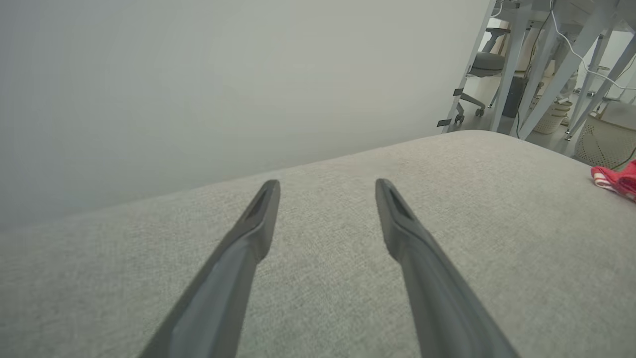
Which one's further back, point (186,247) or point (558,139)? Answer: Point (558,139)
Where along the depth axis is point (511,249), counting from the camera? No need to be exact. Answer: 18 cm
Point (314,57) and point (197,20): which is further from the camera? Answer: Point (314,57)
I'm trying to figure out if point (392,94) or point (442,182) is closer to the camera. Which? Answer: Point (442,182)
